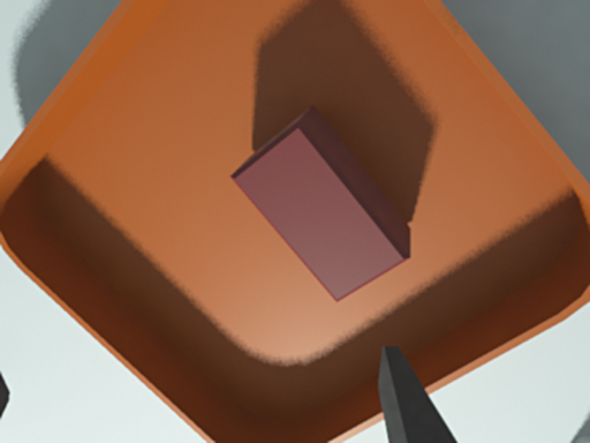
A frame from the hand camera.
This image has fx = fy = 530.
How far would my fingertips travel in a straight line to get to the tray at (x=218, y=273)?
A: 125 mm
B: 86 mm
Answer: B
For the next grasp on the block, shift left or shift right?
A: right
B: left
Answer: A
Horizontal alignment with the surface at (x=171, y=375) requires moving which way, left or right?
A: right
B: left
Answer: B
